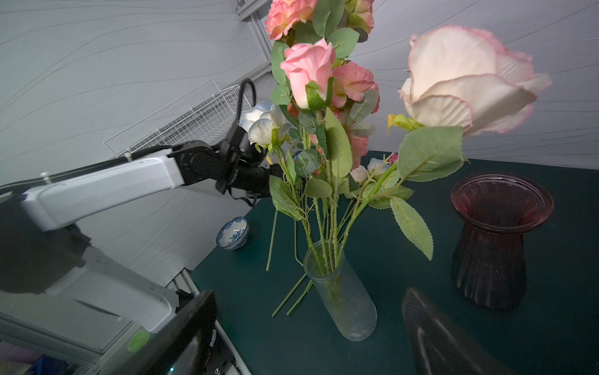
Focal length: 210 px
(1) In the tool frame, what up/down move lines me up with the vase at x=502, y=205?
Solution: 72 mm down
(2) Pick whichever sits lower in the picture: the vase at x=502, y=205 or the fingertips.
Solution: The fingertips
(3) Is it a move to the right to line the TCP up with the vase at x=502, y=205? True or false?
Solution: True
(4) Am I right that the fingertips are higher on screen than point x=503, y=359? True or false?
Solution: True
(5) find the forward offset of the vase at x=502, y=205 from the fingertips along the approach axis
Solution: 196 mm
